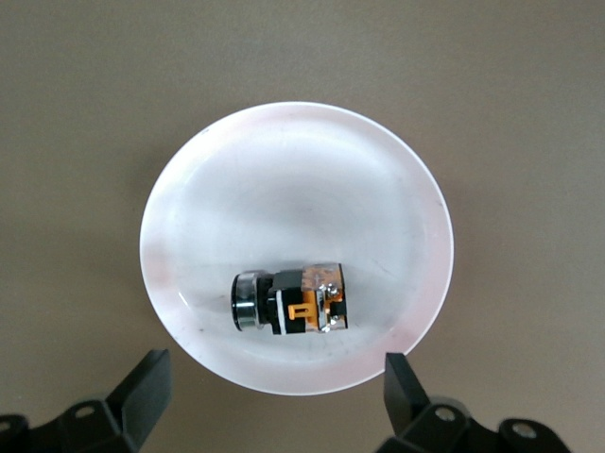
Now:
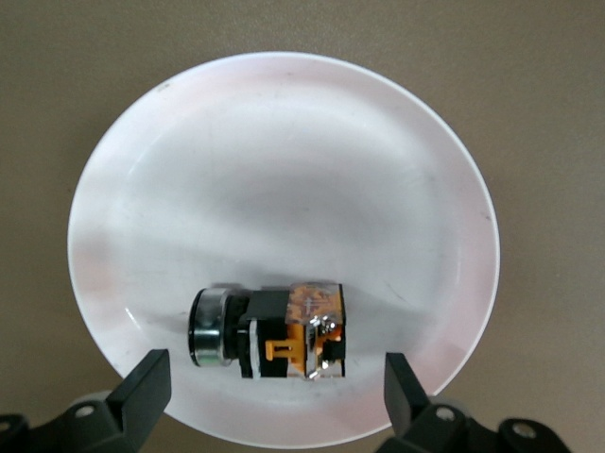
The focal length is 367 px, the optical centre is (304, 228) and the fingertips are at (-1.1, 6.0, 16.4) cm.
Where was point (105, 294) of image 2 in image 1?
[165, 285]
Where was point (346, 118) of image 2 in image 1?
[333, 141]
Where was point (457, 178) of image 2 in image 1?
[416, 178]
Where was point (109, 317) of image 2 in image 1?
[168, 302]
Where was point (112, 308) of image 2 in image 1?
[170, 295]
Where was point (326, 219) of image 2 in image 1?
[325, 215]
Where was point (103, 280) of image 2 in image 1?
[162, 274]
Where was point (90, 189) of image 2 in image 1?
[152, 208]
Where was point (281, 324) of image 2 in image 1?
[298, 292]
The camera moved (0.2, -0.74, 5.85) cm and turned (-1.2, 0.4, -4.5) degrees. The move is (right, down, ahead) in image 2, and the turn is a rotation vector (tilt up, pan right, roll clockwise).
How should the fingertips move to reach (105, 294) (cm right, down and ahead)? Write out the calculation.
In image 1: (165, 285)
Lens distortion: small
With the camera's turn undone = (165, 285) rotated by (1.2, -0.4, 4.5) degrees = (159, 266)
Disparity in x = 159 - 105 = 54 px
Pixels from centre = 159 - 304 = -145 px
Depth = (focal length * move right - pixels from centre * move ahead) / disparity = (367 * 0.2 - (-145) * 5.85) / 54 = (73.4 - (-848.25)) / 54 = 921.65 / 54 = 17.1 cm
Right of the camera ≈ -9.4 cm
Down from the camera ≈ 3.2 cm
Offset = (right, down, depth) - fingertips = (-9.4, 3.2, 17.1) - (-1.1, 6.0, 16.4) = (-8.3, -2.8, 0.7) cm
Between the fingers? no
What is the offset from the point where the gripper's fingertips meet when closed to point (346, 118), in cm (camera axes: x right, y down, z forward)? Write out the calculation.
In image 1: (333, 141)
Lens distortion: small
With the camera's turn undone = (333, 141) rotated by (1.2, -0.4, 4.5) degrees = (338, 135)
Disparity in y = 135 - 118 = 17 px
Pixels from centre = 135 - 228 = -93 px
Depth = (focal length * move down - pixels from centre * move ahead) / disparity = (367 * (-0.74) - (-93) * 5.85) / 17 = (-271.58 - (-544.05)) / 17 = 272.47 / 17 = 16.0 cm
Right of the camera = (x - centre x) * depth / focal length = (346 - 304) * 16.0 / 367 = 1.8 cm
Down from the camera = (y - centre y) * depth / focal length = (118 - 228) * 16.0 / 367 = -4.8 cm
Offset = (right, down, depth) - fingertips = (1.8, -4.8, 16.0) - (-1.1, 6.0, 16.4) = (2.9, -10.8, -0.4) cm
Between the fingers? no
